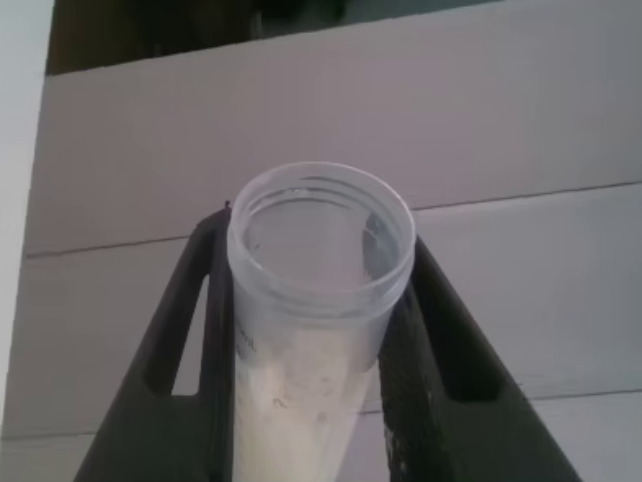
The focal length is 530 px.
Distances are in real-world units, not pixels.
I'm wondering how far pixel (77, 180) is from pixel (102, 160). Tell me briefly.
70 millimetres
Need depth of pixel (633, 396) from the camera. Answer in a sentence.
I'd estimate 1080 millimetres.
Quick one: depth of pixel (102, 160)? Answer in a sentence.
The camera is 1120 millimetres from pixel (102, 160).
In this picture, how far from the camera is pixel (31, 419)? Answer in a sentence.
Its depth is about 996 millimetres.
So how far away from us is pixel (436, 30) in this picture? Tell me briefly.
Roughly 1151 millimetres.
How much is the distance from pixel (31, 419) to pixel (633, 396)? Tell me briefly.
Around 1180 millimetres.
